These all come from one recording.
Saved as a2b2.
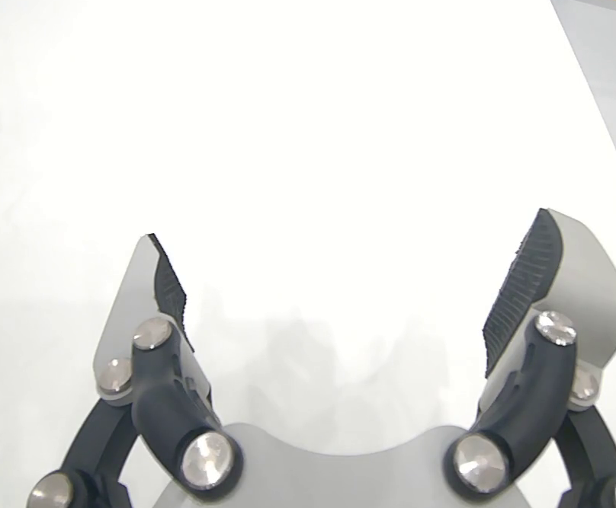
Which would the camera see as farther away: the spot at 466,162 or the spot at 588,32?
The spot at 588,32
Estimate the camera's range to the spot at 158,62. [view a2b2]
0.284 metres
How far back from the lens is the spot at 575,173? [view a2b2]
0.240 metres
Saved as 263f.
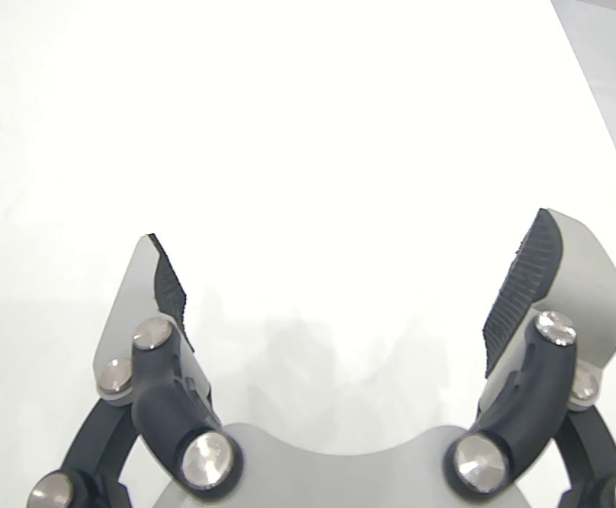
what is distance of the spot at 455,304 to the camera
0.201 metres
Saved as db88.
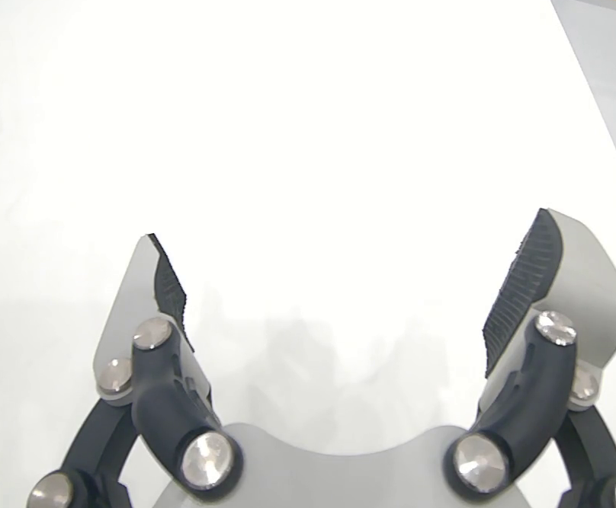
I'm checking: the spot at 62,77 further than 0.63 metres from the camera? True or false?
False
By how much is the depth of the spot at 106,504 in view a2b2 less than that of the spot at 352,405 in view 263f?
0.105 metres
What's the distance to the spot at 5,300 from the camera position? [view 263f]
0.205 metres
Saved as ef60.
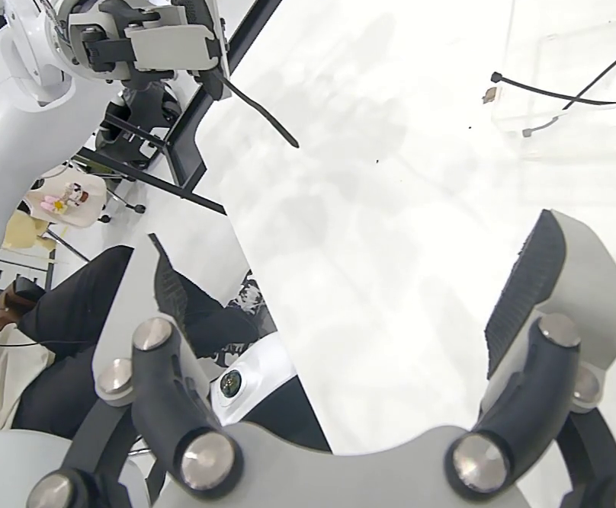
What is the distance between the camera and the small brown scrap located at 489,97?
0.235 metres
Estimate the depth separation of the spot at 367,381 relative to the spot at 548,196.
0.055 metres
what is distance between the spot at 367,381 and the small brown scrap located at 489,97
0.210 metres
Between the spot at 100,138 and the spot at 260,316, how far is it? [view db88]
0.164 metres
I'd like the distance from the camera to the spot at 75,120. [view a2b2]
0.257 metres
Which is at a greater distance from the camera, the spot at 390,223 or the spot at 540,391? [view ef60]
The spot at 390,223
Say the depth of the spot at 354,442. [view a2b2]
0.176 metres
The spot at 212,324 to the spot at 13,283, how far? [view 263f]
0.106 metres
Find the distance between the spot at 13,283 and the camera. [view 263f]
0.209 metres
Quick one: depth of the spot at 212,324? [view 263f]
0.199 metres
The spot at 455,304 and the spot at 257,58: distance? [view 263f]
0.238 metres
